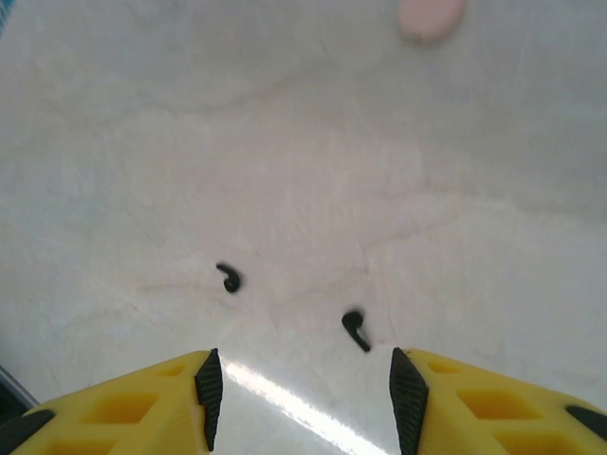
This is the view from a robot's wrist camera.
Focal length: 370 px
- need to line the fingers up with the black earbud at pixel (x=229, y=278), which way, left or right?
= left
- How far does the hand have to reach forward to get level with the black earbud at pixel (x=229, y=278)? (Unit: cm) Digits only.
= 21.0
